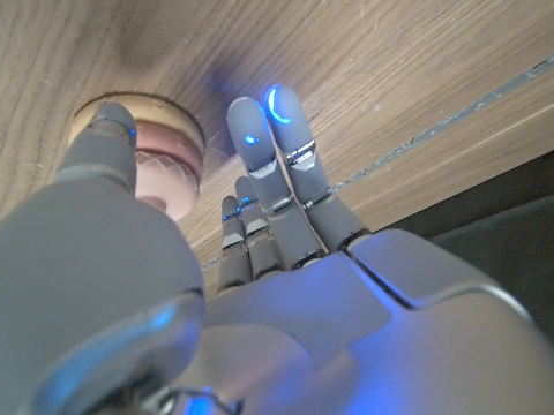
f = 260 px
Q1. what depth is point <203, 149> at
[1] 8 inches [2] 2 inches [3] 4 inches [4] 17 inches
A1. 1

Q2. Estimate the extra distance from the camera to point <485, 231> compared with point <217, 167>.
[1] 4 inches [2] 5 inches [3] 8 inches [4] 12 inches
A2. 3

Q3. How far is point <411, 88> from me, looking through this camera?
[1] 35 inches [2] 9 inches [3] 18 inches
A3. 2

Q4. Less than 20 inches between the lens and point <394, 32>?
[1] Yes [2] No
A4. 1

